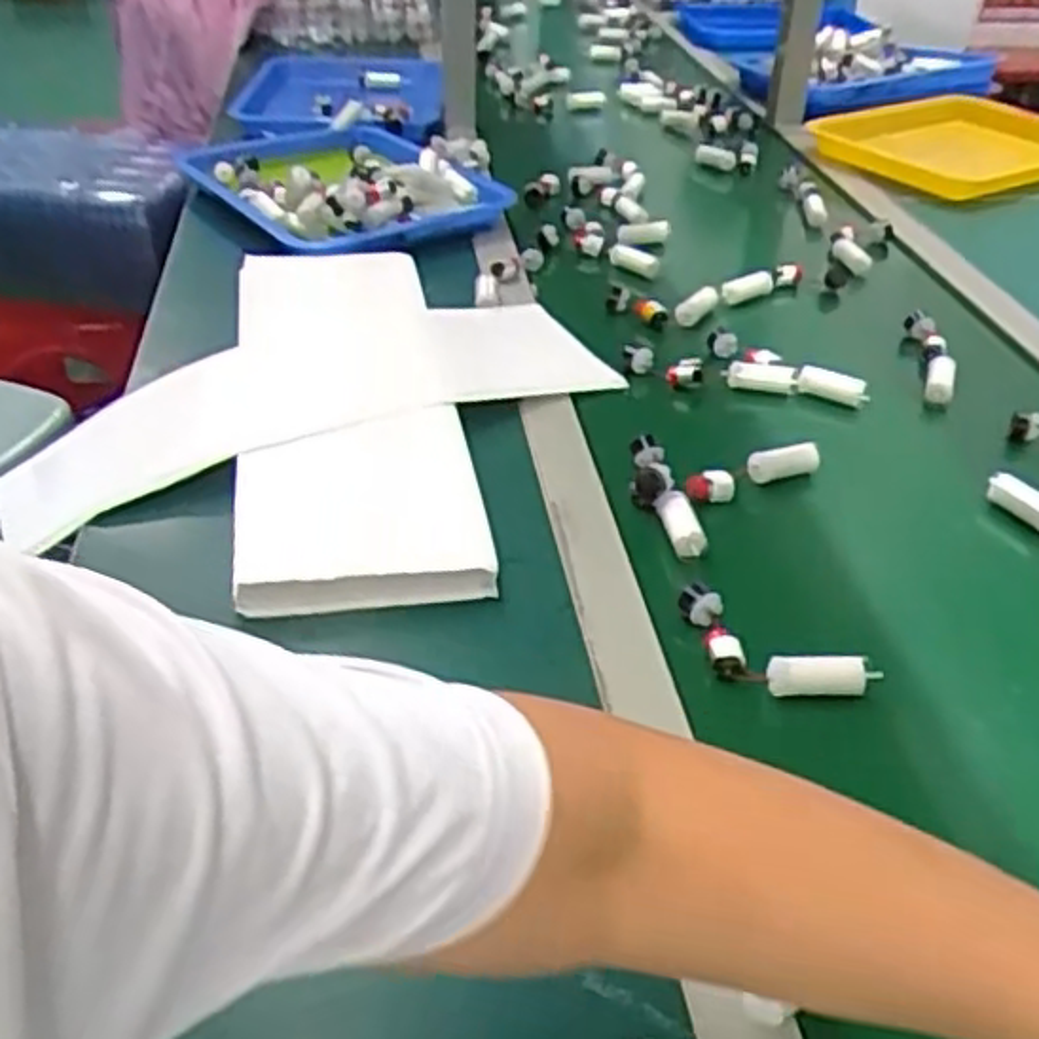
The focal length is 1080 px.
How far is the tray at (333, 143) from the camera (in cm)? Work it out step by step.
Endpoints: (180, 156), (515, 200)
Actual span ~ 35.8 cm
Span in the image = sqrt((515 - 180)**2 + (200 - 156)**2) = 338 px
Distance from the camera = focal length * actual span / span in the image = 1080 * 35.8 / 338 = 114.4 cm
